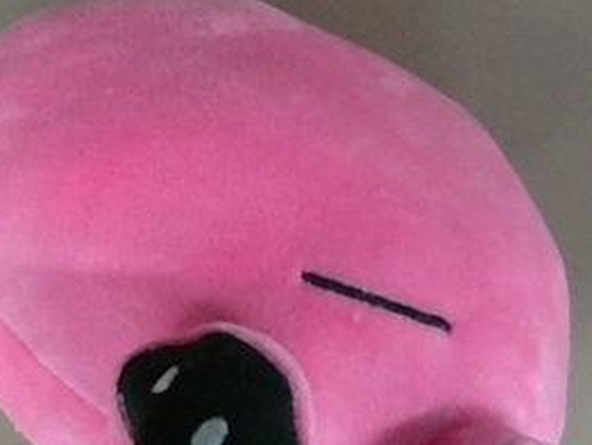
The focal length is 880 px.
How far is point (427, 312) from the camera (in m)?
0.18
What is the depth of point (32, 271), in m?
0.18
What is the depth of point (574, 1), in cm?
28.3
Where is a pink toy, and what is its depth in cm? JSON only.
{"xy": [243, 271], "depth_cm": 17.1}
